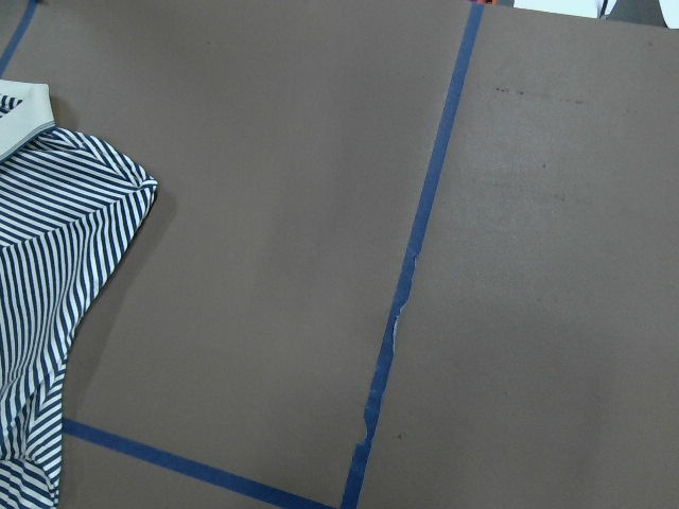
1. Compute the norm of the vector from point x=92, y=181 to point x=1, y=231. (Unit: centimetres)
8.4 cm
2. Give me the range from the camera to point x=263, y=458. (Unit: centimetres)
32.3 cm
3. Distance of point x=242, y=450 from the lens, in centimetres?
32.6 cm
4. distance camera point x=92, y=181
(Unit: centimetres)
40.0 cm
